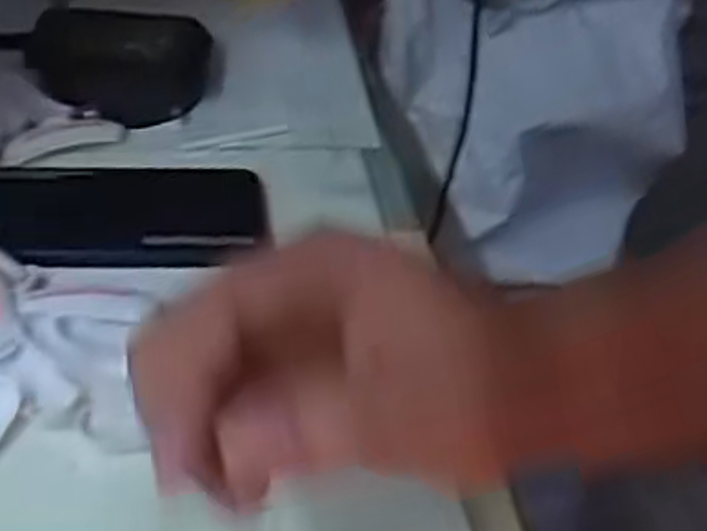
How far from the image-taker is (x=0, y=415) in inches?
15.95

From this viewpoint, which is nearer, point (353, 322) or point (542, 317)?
point (353, 322)

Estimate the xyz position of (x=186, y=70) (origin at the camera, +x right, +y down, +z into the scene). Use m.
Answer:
(-0.102, -0.120, 0.619)

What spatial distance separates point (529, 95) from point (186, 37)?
29.2 cm

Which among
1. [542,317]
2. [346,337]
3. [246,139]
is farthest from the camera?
[246,139]

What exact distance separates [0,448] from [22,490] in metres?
0.020

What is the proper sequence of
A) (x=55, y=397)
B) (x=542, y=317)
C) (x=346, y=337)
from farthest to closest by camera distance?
(x=55, y=397) > (x=542, y=317) > (x=346, y=337)

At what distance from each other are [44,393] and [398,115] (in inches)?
16.98

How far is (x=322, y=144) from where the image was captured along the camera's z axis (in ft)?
1.955

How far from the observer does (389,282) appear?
0.263 m

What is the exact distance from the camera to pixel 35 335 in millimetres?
432

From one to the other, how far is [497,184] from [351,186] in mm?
247

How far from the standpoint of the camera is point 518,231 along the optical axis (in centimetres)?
82.2

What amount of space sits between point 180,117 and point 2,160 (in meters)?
0.115

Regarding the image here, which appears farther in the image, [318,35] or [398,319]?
[318,35]

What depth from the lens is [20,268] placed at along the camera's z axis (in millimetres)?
464

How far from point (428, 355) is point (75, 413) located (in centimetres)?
20.0

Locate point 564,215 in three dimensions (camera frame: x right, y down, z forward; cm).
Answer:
(16.9, -4.1, 84.7)

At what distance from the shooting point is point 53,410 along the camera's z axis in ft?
1.348

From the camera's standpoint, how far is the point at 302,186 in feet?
1.830

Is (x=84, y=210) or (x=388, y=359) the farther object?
(x=84, y=210)

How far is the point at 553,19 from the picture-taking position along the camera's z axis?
0.788m

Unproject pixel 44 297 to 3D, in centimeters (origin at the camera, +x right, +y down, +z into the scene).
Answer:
(-13.9, 1.4, 45.4)
